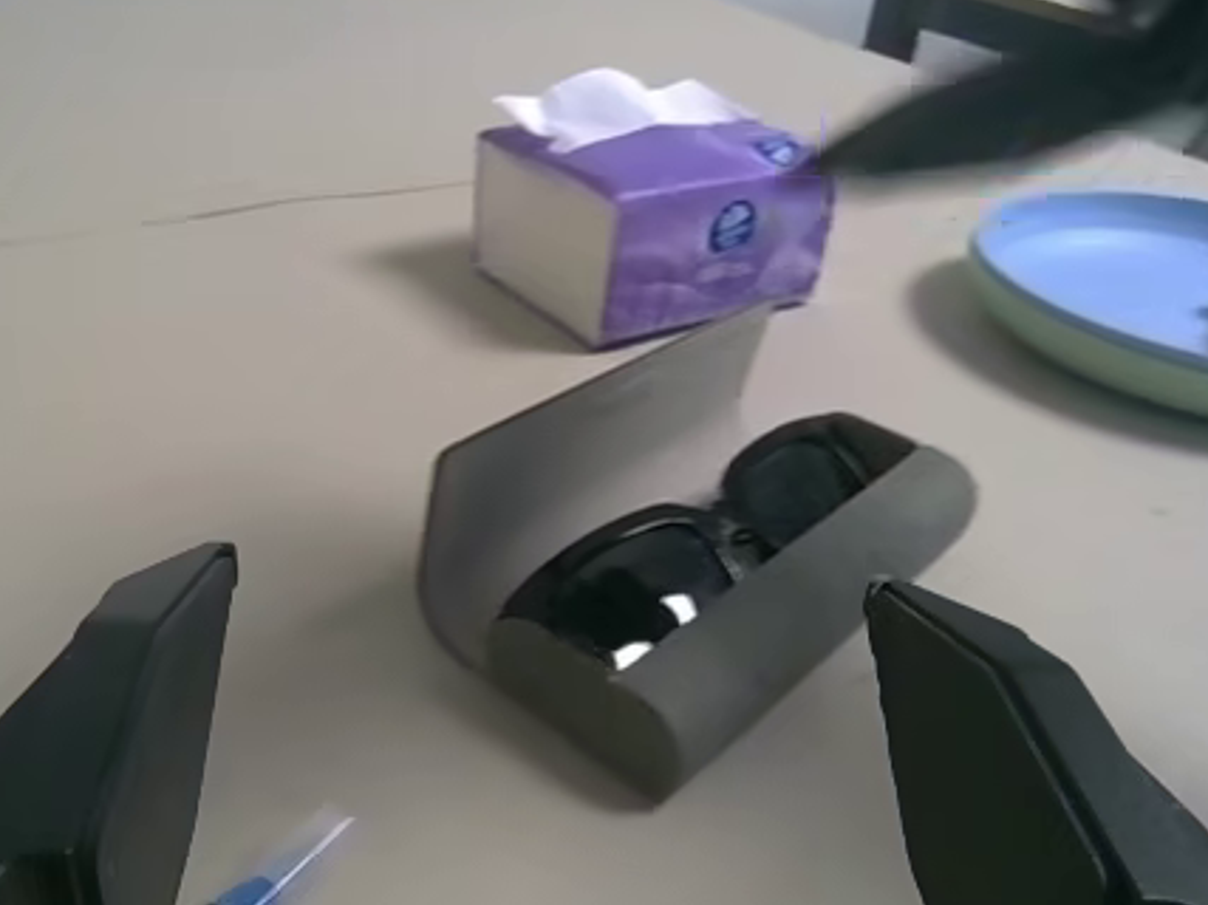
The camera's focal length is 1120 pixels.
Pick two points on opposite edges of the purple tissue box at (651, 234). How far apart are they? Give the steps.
Actual size: about 14.7 cm
Endpoints: (476, 239), (826, 230)
Size in the image = sqrt((826 - 476)^2 + (239 - 230)^2) = 350 px
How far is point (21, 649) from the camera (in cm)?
29.0
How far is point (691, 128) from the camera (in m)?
0.45
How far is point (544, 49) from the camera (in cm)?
82.1
